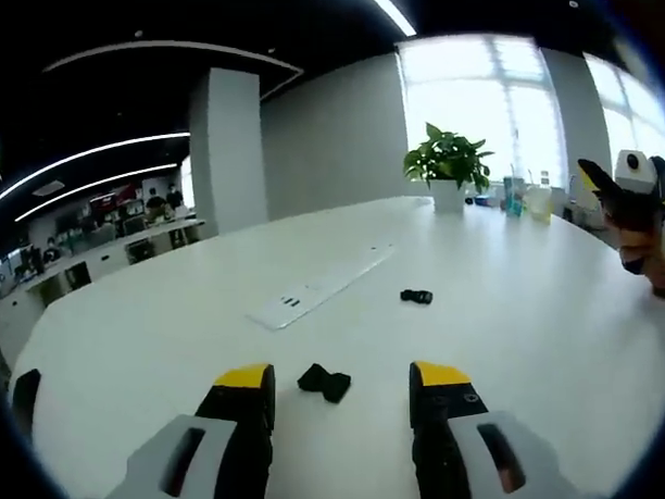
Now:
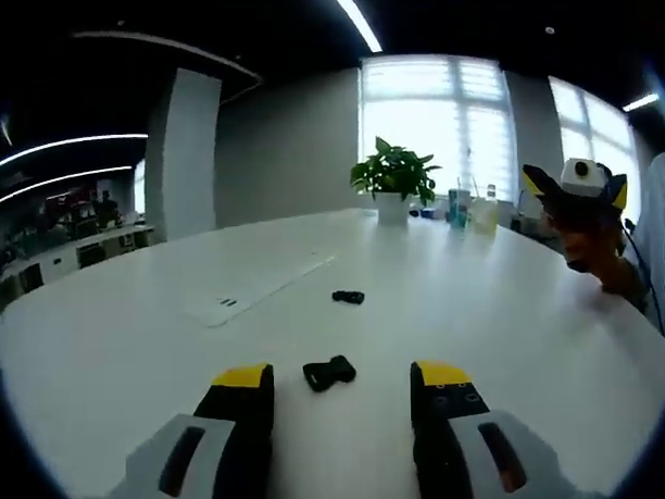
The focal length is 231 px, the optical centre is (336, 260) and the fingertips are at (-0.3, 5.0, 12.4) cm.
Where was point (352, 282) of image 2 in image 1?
[417, 279]
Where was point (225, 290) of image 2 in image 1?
[286, 289]
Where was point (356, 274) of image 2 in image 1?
[420, 270]
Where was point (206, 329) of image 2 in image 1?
[269, 332]
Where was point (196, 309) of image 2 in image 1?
[256, 310]
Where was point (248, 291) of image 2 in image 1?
[310, 290]
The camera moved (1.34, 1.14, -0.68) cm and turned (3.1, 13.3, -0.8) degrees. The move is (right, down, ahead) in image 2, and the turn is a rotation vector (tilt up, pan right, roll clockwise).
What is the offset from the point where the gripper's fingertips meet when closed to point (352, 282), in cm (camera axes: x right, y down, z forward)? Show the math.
In image 1: (417, 279)
Lens distortion: small
With the camera's turn undone = (417, 279) rotated by (-3.1, -13.3, 0.8) degrees = (360, 291)
Shift in y = 291 - 282 = 9 px, too small to triangulate
Depth by eye ≈ 28.9 cm
Right of the camera = (x - centre x) * depth / focal length = (352 - 336) * 28.9 / 231 = 2.0 cm
Down from the camera = (y - centre y) * depth / focal length = (282 - 260) * 28.9 / 231 = 2.8 cm
Offset = (right, down, depth) - fingertips = (2.0, 2.8, 28.9) - (-0.3, 5.0, 12.4) = (2.3, -2.2, 16.5) cm
Would closing now pinch that exact spot? no
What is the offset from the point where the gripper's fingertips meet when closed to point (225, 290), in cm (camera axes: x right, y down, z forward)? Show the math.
In image 1: (286, 289)
Lens distortion: too large to triangulate
Depth by eye ≈ 25.6 cm
Right of the camera ≈ -13.5 cm
Down from the camera ≈ 3.7 cm
Offset = (right, down, depth) - fingertips = (-13.5, 3.7, 25.6) - (-0.3, 5.0, 12.4) = (-13.2, -1.3, 13.2) cm
Would closing now pinch that exact spot? no
